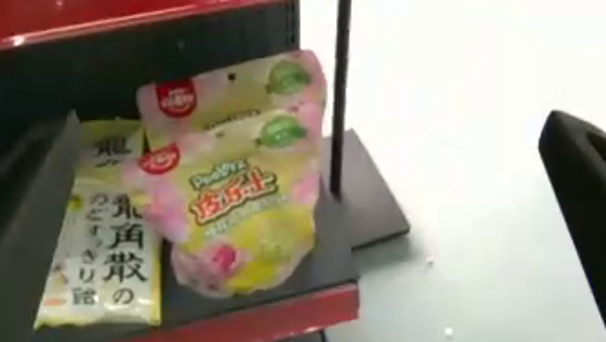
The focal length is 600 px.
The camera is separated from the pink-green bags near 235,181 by 52.8cm.
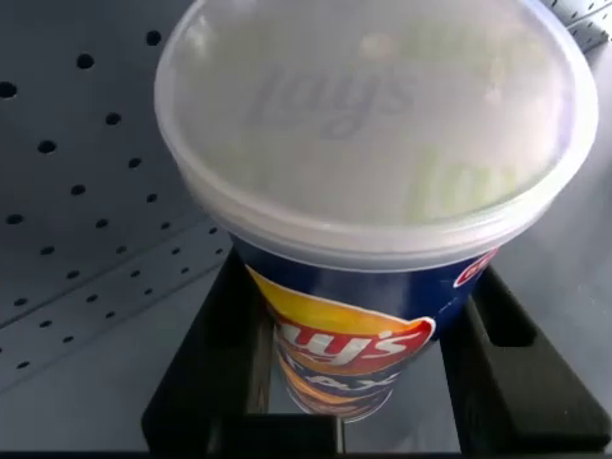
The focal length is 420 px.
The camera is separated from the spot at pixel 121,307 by 26.3cm.
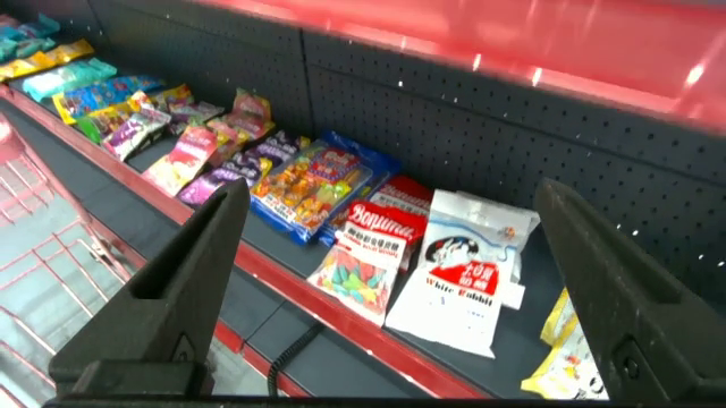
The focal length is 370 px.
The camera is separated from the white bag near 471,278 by 50.2cm.
